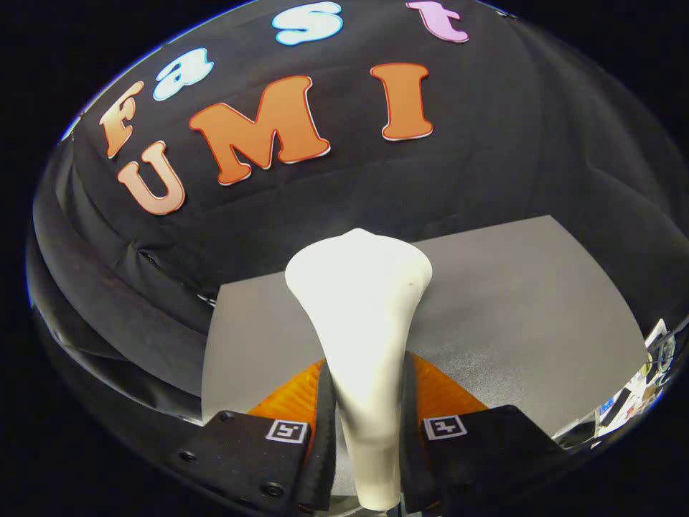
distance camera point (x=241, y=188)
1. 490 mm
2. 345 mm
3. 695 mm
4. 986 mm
3
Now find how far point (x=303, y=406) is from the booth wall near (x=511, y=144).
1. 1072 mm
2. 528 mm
1
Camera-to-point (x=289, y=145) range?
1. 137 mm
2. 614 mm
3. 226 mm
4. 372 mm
2
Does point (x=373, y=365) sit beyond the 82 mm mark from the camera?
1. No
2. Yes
2
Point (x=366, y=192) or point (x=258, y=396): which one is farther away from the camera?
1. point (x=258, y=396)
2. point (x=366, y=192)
2
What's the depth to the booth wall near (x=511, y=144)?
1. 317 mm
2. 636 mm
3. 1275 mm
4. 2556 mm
2
